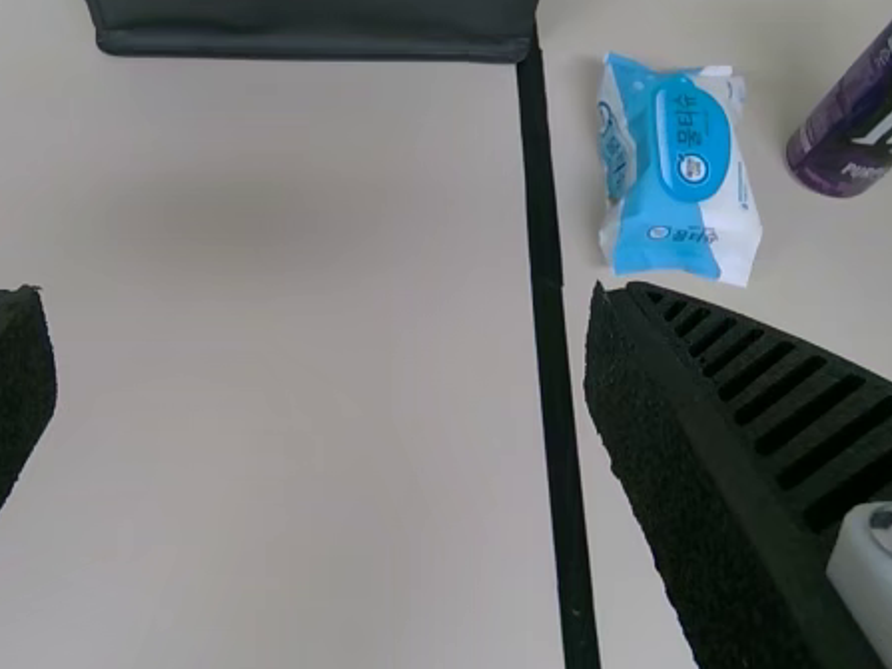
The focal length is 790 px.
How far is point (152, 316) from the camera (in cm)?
45.5
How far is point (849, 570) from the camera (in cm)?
6.2
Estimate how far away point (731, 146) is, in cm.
44.3
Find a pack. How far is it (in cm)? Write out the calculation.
Pixel: (681, 202)
Edges: (680, 70), (680, 268)
Size in the image = 268 - 70 = 198 px
Actual size ~ 11.9 cm
Depth = focal length * actual size / size in the image = 790 * 11.9 / 198 = 47.5 cm
